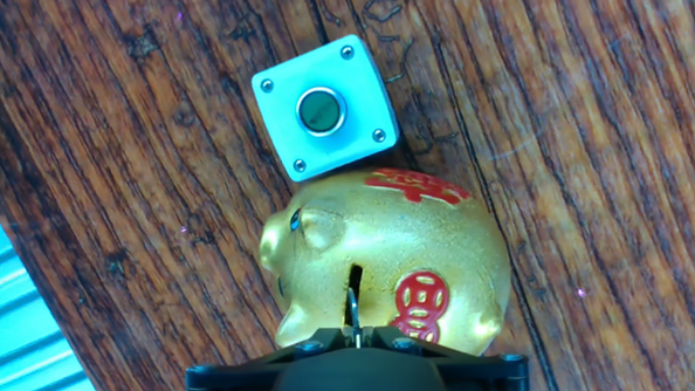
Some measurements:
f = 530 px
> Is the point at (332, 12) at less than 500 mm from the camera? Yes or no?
yes
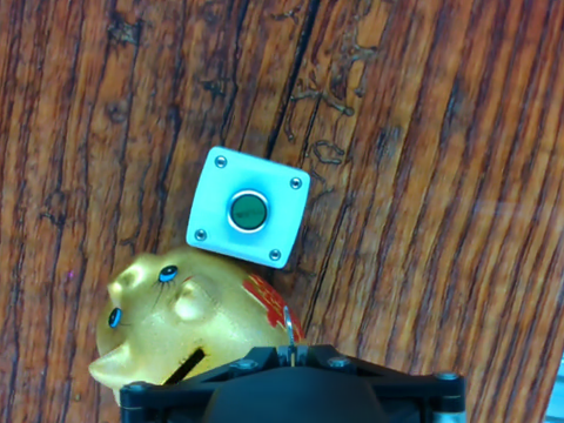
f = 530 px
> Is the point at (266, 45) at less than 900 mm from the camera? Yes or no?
yes
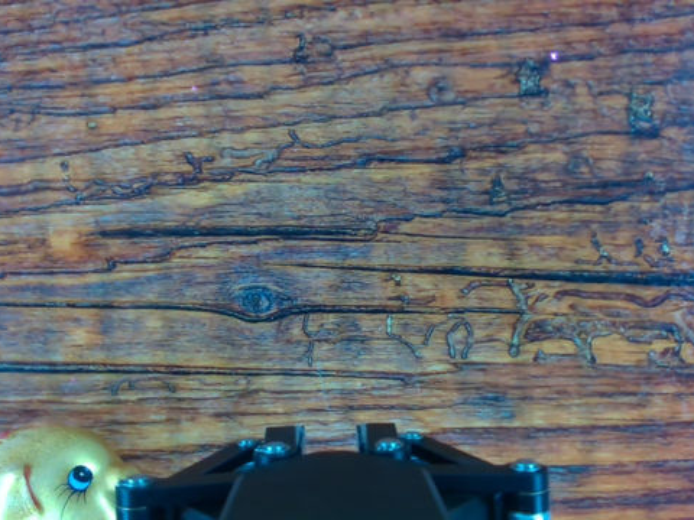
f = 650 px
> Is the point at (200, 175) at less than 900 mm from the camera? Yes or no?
yes
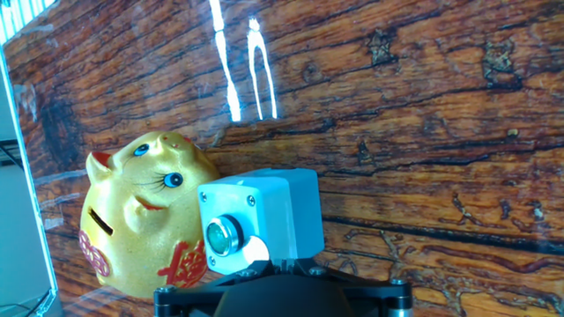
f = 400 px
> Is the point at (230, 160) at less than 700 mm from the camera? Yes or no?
yes
